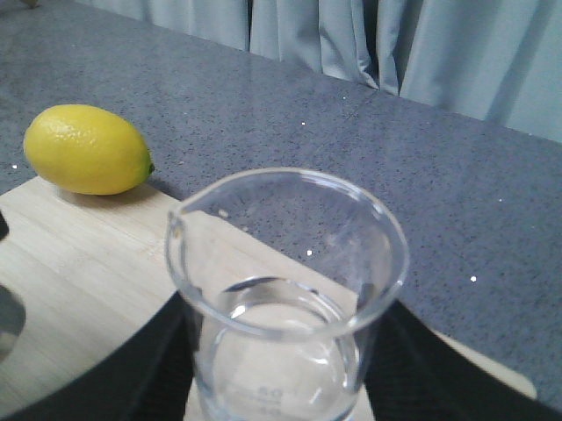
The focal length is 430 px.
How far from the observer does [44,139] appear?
29.1cm

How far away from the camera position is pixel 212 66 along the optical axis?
1.912ft

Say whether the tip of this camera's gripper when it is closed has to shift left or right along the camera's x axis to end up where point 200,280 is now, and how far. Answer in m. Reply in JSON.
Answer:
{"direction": "left", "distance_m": 0.023}

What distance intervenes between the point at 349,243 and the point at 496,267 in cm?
26.4

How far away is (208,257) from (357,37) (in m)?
0.471

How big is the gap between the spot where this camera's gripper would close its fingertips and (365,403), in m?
0.139

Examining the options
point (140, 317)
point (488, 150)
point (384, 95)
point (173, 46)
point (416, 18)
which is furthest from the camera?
point (173, 46)

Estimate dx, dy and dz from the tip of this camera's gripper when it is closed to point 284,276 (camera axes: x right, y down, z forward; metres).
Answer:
(-0.001, -0.009, 0.014)

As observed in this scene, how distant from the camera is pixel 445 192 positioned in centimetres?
39.8

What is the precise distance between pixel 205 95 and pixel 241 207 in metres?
0.432

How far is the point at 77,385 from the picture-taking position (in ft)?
0.233

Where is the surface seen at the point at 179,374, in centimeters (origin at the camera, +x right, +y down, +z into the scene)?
(-2.3, 3.7, 9.4)

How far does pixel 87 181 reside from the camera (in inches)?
11.74

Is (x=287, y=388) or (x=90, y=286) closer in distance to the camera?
(x=287, y=388)

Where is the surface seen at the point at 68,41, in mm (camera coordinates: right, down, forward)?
(-306, -226, 614)

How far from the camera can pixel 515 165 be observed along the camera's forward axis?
0.441 m

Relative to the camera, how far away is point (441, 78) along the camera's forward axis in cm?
51.8

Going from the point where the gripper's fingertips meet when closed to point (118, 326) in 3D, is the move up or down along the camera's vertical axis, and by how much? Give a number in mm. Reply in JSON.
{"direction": "down", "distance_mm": 40}

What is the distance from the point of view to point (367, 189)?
39.5 cm

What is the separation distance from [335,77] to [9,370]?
1.589 ft

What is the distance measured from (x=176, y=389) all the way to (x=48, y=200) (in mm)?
282

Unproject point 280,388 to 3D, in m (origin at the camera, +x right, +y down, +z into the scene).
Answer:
(-0.001, 0.044, 0.101)

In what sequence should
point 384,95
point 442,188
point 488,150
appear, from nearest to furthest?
point 442,188 → point 488,150 → point 384,95

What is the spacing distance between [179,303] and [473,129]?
1.551 ft

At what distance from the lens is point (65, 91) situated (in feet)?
1.638

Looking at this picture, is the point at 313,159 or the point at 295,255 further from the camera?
the point at 313,159

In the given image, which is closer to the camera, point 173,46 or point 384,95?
point 384,95
